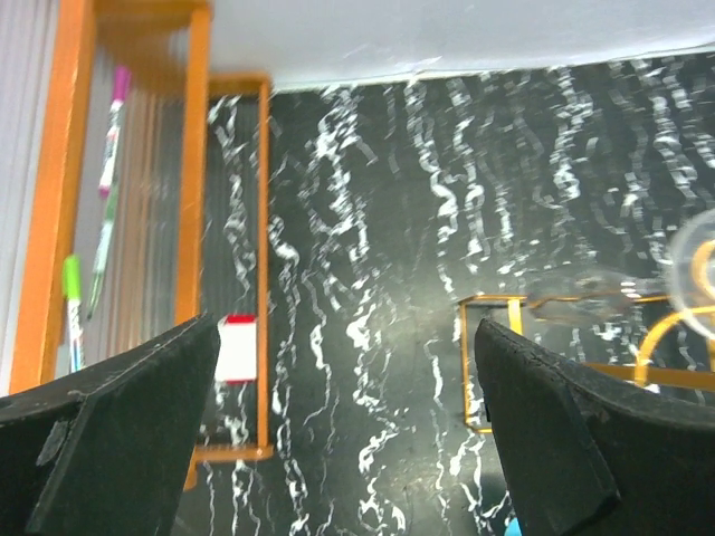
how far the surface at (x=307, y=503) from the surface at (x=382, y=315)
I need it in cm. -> 23.7
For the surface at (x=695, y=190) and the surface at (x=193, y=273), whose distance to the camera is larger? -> surface at (x=695, y=190)
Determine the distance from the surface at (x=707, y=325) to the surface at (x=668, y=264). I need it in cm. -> 3.4
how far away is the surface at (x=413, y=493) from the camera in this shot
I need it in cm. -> 50.9
